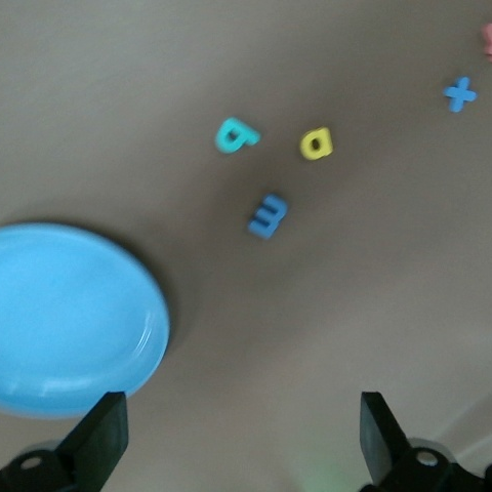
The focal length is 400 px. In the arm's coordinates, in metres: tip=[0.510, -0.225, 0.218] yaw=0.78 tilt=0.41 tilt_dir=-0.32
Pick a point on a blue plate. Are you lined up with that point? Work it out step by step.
Blue plate: pixel (53, 318)
Spot straight below the gripper: (210, 215)
Error right in the picture ≈ -0.152 m
Error up in the picture ≈ -0.084 m
Picture right, in the arm's axes = (cos(yaw), sin(yaw)) = (cos(0.78), sin(0.78)) = (0.711, 0.703)
Picture up, in the arm's axes = (-sin(yaw), cos(yaw)) = (-0.703, 0.711)
Move = error right * picture right + error up * picture up = -0.152 * (0.711, 0.703) + (-0.084) * (-0.703, 0.711) = (-0.049, -0.167) m
Target = tip + move = (0.510, -0.225) + (-0.049, -0.167) = (0.461, -0.392) m
Length of the move = sqrt((-0.049)^2 + (-0.167)^2) = 0.174 m
Lined up (within 0.02 m)? 0.174 >= 0.02, so no
